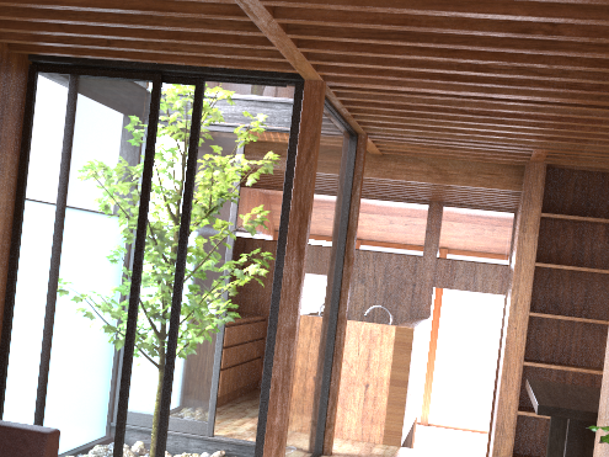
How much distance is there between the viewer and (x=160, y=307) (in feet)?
19.4

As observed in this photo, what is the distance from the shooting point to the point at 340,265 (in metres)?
7.74

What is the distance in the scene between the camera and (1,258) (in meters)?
5.91

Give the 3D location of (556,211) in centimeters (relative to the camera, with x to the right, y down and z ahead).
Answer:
(198, -13, 876)

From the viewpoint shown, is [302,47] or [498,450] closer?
[302,47]

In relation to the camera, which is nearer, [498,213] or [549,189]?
[549,189]

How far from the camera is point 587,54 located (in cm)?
448

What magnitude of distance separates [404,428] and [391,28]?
16.1ft

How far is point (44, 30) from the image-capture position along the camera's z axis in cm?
515

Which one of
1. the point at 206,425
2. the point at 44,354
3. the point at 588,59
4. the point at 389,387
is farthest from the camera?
the point at 389,387

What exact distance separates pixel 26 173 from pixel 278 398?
188cm

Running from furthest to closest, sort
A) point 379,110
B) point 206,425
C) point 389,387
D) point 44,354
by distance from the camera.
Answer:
point 389,387 → point 206,425 → point 379,110 → point 44,354

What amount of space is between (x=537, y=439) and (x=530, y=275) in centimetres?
135

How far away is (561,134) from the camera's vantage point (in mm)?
6857

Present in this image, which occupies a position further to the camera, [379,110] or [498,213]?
[498,213]

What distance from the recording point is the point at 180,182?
5925 mm

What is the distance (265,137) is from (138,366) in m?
3.35

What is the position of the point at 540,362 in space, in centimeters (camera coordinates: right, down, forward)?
(181, 103, 846)

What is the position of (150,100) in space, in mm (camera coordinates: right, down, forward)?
(-833, -691, 5910)

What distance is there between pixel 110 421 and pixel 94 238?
3.31 ft

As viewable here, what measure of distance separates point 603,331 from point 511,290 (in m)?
0.85

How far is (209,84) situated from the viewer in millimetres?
8035

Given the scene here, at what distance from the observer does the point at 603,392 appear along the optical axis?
5456 millimetres
